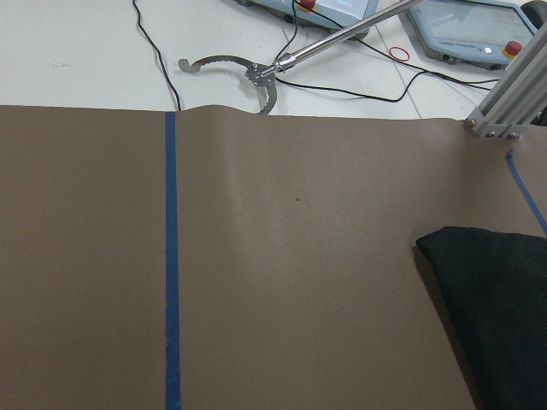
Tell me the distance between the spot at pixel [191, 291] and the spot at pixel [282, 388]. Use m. 0.101 m
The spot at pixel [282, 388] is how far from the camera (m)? 0.293 m
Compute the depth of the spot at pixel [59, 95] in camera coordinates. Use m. 0.552 m
